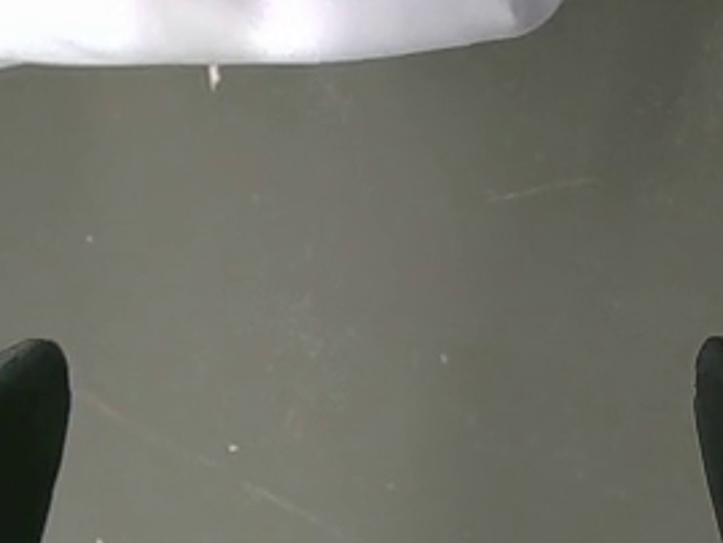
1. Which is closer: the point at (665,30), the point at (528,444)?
point at (665,30)
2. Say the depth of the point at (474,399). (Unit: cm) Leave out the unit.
23.1
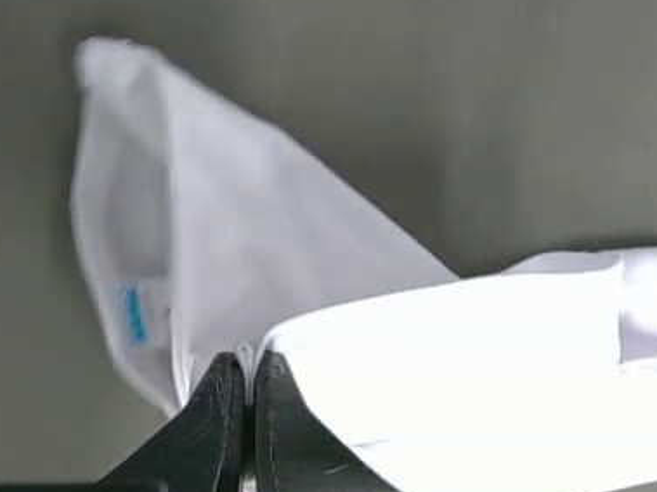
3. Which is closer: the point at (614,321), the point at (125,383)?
point at (125,383)
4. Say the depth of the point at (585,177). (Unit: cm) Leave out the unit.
28.6
